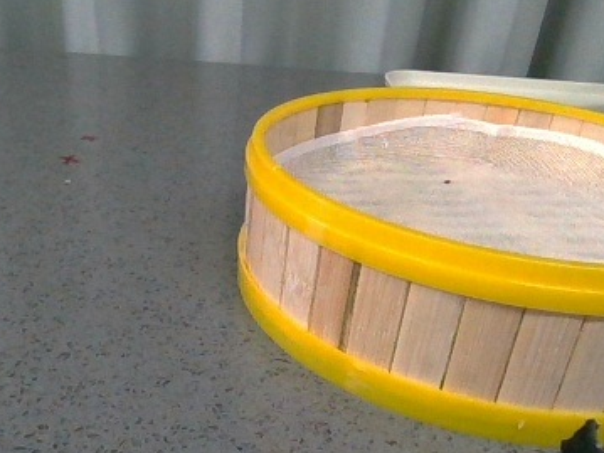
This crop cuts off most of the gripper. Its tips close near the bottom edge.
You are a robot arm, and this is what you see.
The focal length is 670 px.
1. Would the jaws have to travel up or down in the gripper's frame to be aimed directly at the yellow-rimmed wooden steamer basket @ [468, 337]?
down
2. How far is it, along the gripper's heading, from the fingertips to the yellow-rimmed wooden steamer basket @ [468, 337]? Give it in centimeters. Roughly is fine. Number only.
10
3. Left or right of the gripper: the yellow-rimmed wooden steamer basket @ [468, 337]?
right
